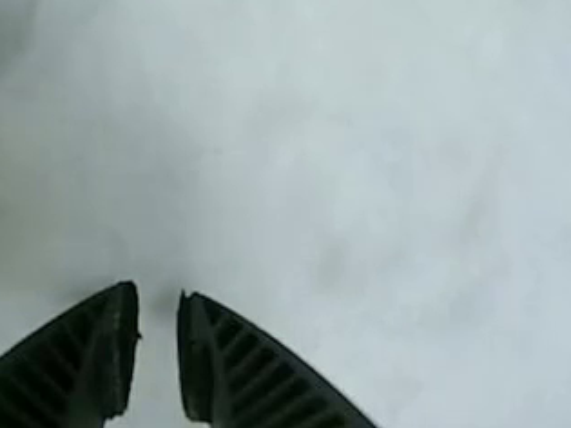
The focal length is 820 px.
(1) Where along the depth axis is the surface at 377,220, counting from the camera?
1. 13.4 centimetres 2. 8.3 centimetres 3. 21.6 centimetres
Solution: 1
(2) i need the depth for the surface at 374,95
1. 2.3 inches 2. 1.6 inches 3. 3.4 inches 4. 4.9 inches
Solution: 4
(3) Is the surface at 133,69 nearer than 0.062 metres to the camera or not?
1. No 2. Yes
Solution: 1
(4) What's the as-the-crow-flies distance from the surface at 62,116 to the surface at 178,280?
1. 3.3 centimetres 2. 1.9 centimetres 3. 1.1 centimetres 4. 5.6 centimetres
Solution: 1
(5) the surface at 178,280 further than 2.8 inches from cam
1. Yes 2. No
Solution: 1
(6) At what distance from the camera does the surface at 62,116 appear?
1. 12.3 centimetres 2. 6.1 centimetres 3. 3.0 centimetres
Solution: 1
